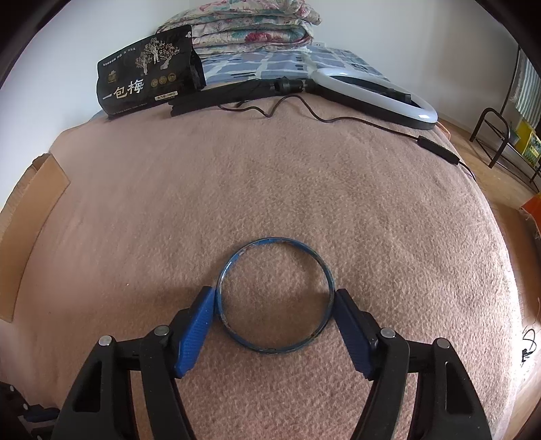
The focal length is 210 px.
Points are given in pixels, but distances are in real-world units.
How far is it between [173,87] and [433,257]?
43.7cm

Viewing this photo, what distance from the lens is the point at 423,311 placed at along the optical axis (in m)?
0.105

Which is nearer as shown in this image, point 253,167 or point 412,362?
point 412,362

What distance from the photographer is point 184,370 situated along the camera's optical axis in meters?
0.063

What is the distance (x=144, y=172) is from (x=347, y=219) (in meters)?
0.205

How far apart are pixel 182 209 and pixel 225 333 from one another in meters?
0.102

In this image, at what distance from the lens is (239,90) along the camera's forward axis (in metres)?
0.255

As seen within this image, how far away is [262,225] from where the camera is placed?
5.67 inches

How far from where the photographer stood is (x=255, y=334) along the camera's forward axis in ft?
0.348

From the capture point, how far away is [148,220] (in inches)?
5.94

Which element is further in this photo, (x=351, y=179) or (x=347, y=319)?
(x=351, y=179)

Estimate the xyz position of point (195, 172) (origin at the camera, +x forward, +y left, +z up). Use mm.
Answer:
(179, 71, 58)

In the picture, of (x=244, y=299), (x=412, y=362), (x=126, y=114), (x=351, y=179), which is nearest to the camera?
(x=412, y=362)

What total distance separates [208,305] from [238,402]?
0.191 feet

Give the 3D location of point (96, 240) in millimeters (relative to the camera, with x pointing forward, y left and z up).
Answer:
(142, 164, -5)

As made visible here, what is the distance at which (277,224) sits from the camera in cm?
14.4

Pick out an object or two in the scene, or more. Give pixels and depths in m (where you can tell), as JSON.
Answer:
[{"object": "ring light", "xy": [372, 91]}, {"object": "black pouch", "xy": [145, 81], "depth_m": 0.255}, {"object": "blue bangle", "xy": [274, 239]}, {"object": "pink blanket", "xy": [270, 169], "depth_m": 0.177}]

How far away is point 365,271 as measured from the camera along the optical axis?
12.3cm
